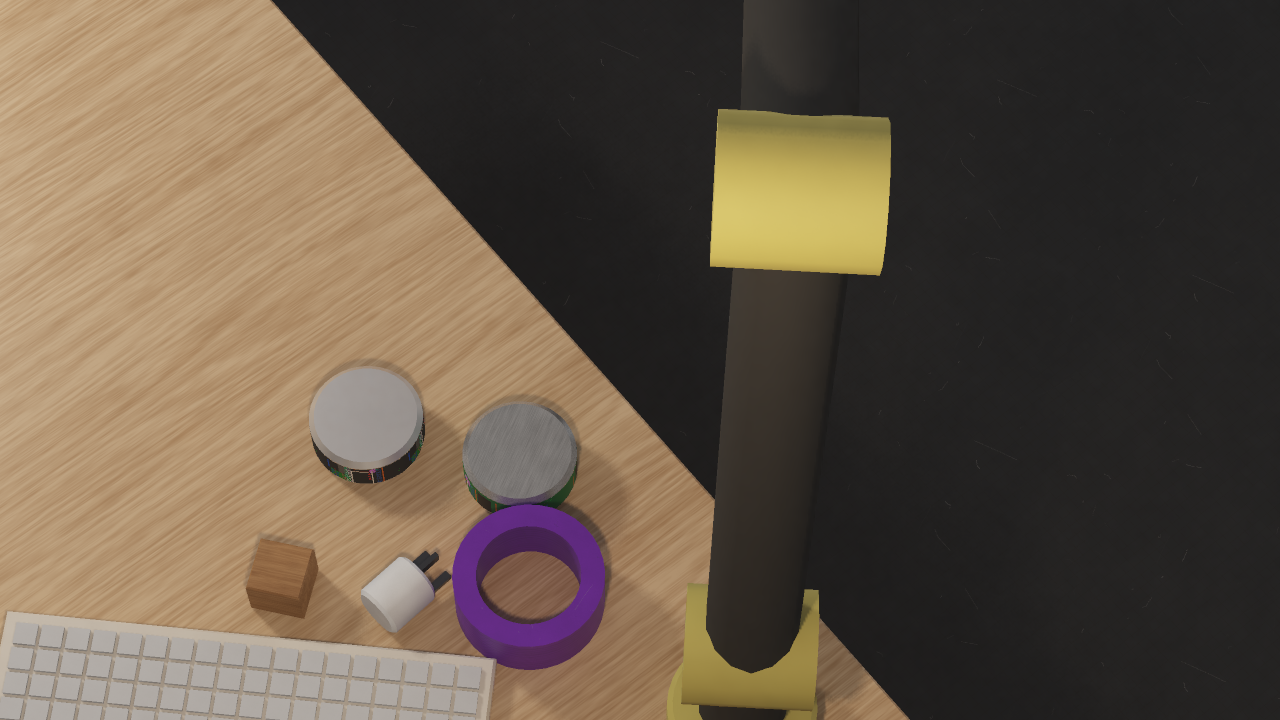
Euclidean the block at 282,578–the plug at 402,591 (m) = 0.09
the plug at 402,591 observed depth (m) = 2.13
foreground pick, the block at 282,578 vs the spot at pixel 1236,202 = block at 282,578
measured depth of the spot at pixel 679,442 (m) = 3.09
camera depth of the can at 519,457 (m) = 2.19
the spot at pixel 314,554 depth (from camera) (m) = 2.15
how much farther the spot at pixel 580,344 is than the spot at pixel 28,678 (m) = 1.01
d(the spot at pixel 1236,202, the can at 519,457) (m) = 1.29
